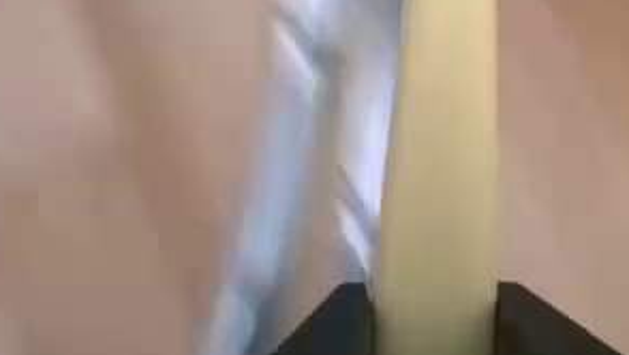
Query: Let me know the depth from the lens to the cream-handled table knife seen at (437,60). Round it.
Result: About 4 inches.
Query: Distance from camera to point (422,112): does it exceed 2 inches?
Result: yep
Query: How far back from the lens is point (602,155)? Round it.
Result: Maybe 7 inches.
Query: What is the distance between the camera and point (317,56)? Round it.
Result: Maybe 7 inches.
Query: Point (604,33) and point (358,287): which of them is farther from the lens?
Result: Point (604,33).
